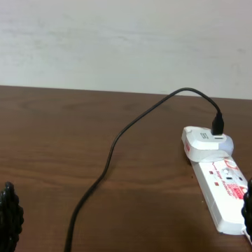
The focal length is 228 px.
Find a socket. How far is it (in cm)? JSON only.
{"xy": [217, 178], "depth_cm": 32.0}
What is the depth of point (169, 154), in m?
0.399
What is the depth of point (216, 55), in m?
0.574
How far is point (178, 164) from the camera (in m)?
0.379
